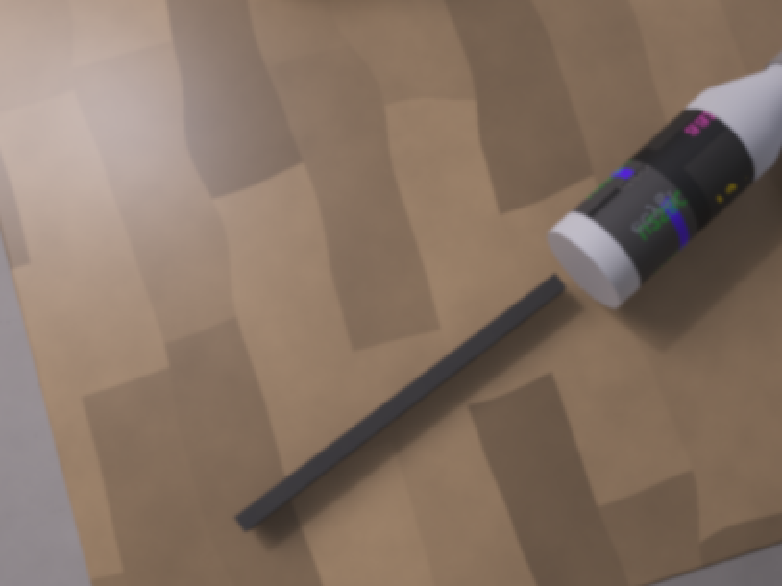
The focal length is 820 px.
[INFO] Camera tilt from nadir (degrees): 11
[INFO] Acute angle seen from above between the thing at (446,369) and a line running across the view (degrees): 37
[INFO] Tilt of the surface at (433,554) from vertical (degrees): 90
